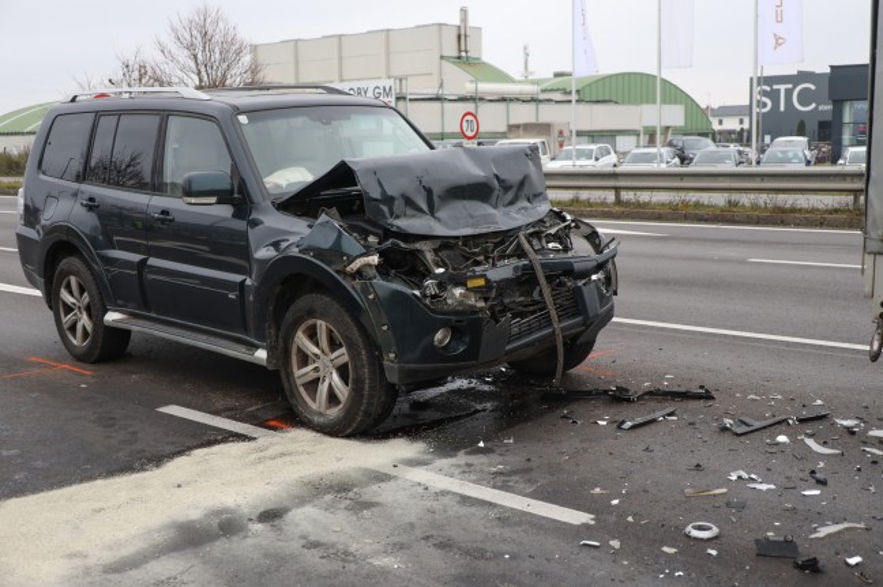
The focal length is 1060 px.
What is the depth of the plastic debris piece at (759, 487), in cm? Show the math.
Edge pixels: (747, 484), (775, 488)
True size ≈ 13.4 cm
Apparent size = √((775 - 747)² + (488 - 484)²) = 28 px
Distance = focal length × true size / apparent size = 1060 × 13.4 / 28 = 507.3 cm
